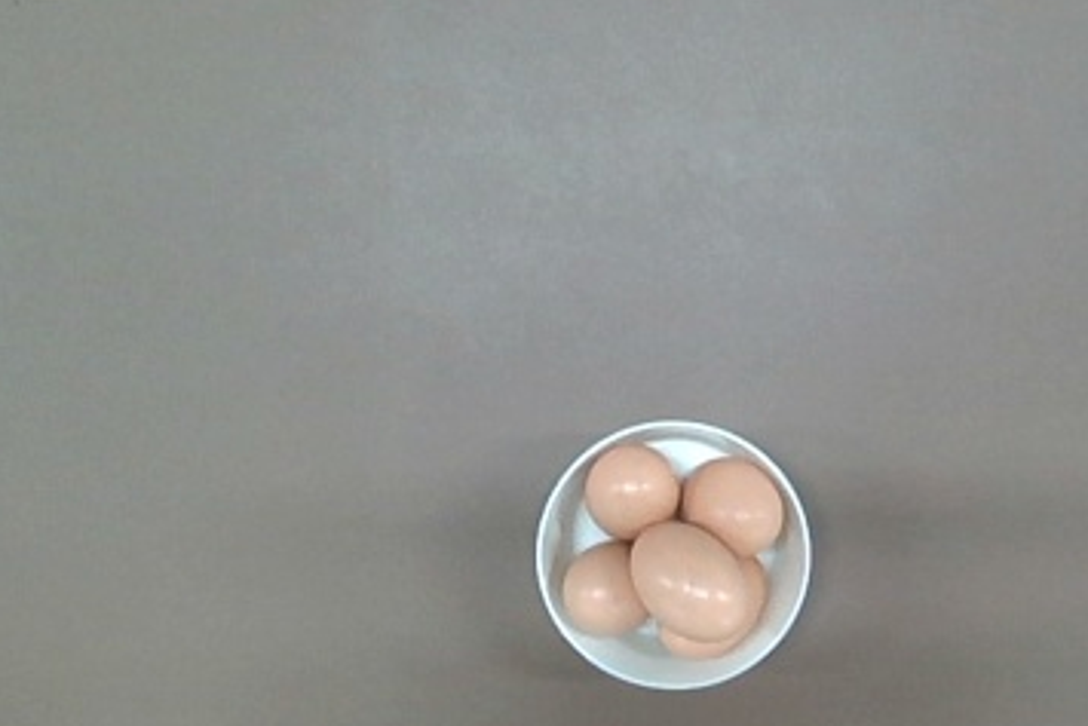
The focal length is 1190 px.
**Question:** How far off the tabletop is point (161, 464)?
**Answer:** It's 0.0 cm up.

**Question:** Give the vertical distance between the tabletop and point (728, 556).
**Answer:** It's 4.9 cm up.

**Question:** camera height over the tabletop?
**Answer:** The camera is at 55.4 cm.

